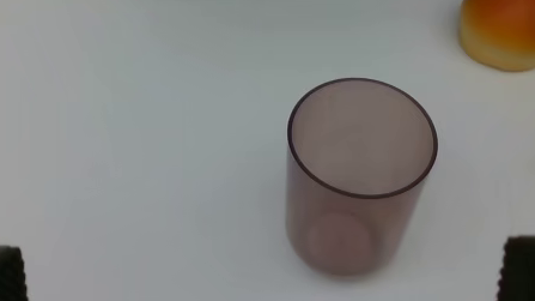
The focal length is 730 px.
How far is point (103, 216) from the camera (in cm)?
41.5
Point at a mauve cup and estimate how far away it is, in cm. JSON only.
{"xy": [362, 137], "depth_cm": 38.2}
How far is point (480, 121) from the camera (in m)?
0.46
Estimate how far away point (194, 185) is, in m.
0.43
